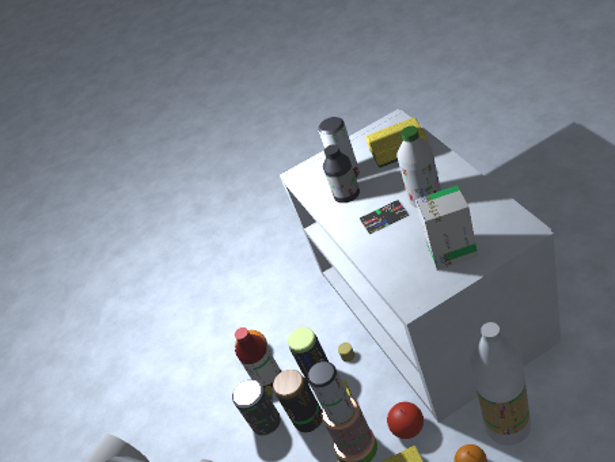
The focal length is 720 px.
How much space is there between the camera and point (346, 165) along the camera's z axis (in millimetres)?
1407

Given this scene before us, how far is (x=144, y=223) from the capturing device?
2157mm

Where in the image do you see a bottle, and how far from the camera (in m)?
[340, 175], 1.410 m

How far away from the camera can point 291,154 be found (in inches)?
86.08

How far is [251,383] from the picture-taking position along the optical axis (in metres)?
1.469

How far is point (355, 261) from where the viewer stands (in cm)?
133.7

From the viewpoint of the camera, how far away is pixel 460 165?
4.715 ft

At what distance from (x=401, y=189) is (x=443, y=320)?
1.034 feet

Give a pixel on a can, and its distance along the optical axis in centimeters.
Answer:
(330, 392), 123.8 centimeters

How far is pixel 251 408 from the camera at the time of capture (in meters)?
1.440

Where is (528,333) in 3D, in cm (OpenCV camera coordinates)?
(43.5, 20.1, 138.5)

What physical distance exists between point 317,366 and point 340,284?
19.47 inches

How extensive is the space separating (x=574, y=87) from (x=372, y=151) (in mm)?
840

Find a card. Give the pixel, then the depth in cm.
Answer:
(383, 216), 139.7 cm

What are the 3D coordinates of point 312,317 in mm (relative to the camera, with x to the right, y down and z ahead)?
(14, 205, 1709)

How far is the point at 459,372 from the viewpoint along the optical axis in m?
1.351

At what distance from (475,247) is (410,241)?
0.136 metres
